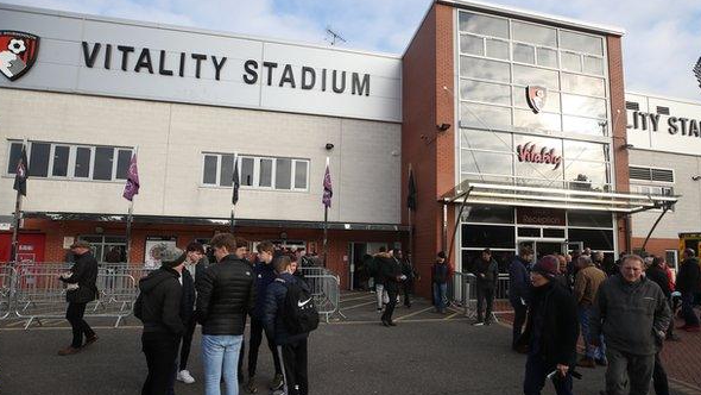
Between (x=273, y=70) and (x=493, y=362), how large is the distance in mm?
14976

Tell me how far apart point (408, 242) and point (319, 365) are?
12.1 meters

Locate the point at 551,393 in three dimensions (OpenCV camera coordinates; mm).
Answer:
(2561, 2486, 5729)

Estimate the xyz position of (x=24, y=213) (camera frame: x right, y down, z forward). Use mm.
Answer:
(-11028, 543, 15412)

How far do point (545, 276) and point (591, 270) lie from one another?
322 cm

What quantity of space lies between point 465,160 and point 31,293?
13032 millimetres

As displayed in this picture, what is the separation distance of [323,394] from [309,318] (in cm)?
149

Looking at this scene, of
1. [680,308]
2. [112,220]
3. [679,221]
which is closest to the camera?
[680,308]

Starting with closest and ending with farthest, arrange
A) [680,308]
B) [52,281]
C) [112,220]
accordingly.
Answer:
[52,281] < [680,308] < [112,220]

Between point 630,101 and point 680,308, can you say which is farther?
point 630,101

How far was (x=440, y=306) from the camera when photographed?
12.2m

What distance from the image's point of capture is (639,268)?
14.2ft

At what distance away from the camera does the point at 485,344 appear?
845cm

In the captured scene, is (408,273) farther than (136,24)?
No

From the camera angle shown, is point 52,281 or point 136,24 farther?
point 136,24

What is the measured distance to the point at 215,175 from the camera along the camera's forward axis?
17.8m

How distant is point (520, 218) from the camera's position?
16291 millimetres

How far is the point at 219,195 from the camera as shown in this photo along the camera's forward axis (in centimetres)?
1767

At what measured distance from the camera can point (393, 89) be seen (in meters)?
19.6

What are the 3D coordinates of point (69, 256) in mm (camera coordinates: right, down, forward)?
(-8606, 1802, 13939)

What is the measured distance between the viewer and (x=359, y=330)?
9.59 metres

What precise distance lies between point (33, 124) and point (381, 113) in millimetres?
13284

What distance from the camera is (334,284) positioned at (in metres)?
11.2
